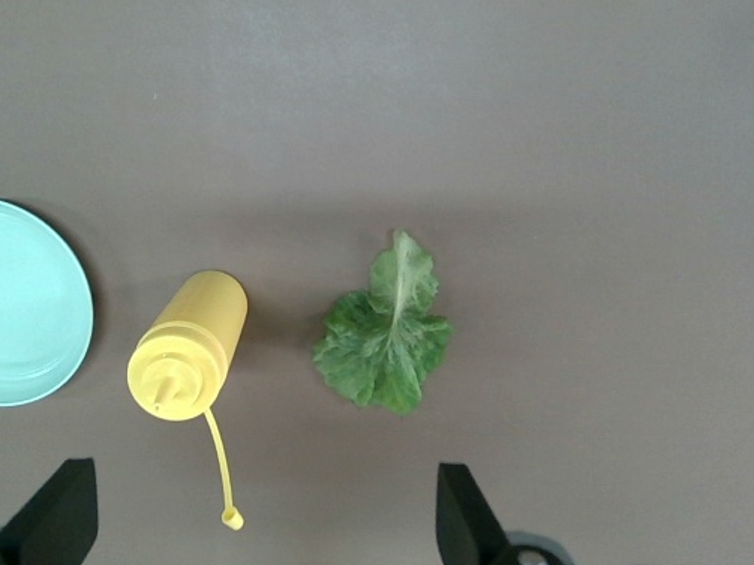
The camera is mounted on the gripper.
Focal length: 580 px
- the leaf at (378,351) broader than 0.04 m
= yep
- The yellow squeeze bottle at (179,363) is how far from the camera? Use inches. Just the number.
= 14.6
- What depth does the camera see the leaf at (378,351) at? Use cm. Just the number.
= 52.8
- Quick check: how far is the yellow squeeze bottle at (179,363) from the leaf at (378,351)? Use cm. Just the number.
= 21.4
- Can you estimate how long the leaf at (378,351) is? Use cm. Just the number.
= 15.3
